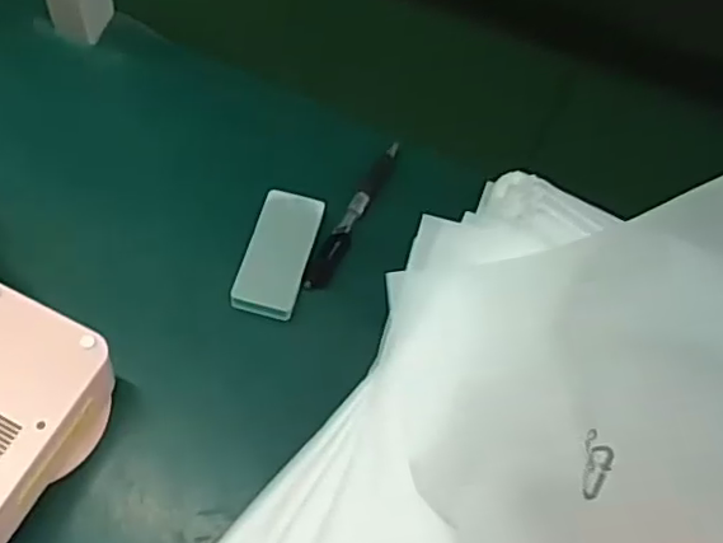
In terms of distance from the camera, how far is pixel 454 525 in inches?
14.58

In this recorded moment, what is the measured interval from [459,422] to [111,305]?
13.14 inches

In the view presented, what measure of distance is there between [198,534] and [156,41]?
39.5 centimetres

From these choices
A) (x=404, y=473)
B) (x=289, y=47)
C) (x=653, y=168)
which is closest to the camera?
(x=404, y=473)

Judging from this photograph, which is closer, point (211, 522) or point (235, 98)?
point (211, 522)

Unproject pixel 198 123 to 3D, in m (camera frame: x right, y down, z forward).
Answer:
(-0.135, -0.123, 0.601)

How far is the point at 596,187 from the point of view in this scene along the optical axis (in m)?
0.761

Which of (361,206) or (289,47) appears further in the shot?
(289,47)

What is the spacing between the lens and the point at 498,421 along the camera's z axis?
1.291 feet

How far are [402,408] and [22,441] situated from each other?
203 mm

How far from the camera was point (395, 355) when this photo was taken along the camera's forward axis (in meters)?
0.425

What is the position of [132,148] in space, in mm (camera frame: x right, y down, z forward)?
(-193, -104, 603)

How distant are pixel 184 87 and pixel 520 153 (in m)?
0.276

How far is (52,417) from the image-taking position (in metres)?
0.382

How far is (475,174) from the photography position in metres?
0.574

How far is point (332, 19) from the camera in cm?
74.0

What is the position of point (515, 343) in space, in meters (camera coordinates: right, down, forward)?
(0.081, 0.038, 0.409)

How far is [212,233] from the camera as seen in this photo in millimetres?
601

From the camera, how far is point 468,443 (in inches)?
15.42

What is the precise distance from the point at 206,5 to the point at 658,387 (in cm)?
62.4

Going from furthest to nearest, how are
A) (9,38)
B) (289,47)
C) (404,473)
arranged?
1. (289,47)
2. (9,38)
3. (404,473)

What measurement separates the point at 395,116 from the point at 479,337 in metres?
0.310

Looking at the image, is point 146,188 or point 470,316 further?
point 146,188
